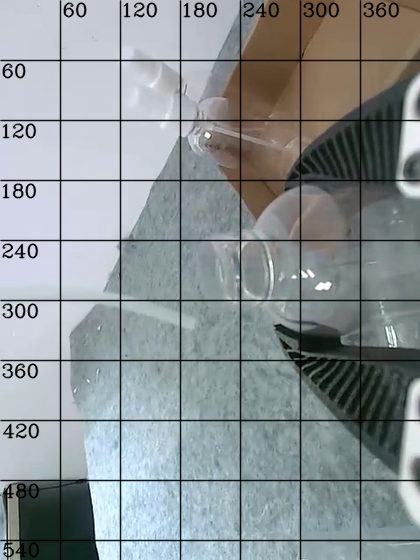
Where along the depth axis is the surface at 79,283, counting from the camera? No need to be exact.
About 65 cm.

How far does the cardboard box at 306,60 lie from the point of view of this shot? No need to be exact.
About 33 cm.

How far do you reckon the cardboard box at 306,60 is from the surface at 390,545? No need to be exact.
About 35 cm.

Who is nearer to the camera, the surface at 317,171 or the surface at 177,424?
The surface at 317,171.

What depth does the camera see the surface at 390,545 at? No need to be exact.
About 22 cm.

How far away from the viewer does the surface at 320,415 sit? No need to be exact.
About 27 cm.

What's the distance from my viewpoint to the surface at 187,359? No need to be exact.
About 42 cm.

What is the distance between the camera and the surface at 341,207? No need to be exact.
About 10 cm.

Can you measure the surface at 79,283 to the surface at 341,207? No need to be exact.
About 60 cm.

